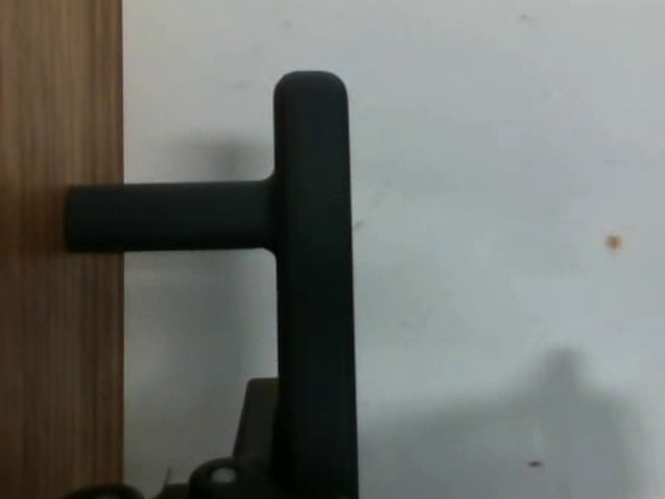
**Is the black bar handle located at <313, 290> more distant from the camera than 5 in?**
yes

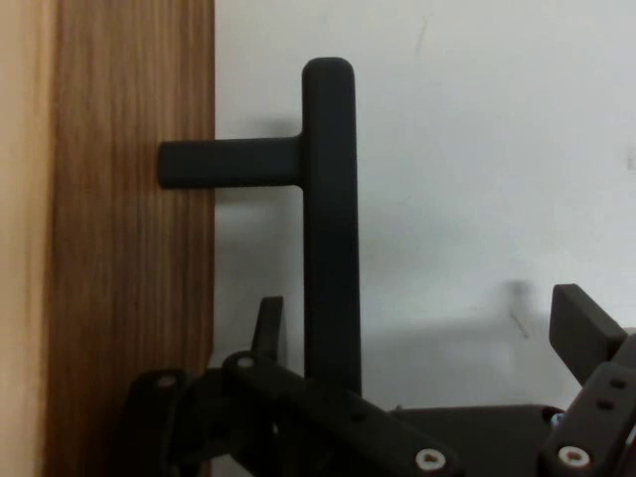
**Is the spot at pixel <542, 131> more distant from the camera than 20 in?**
no

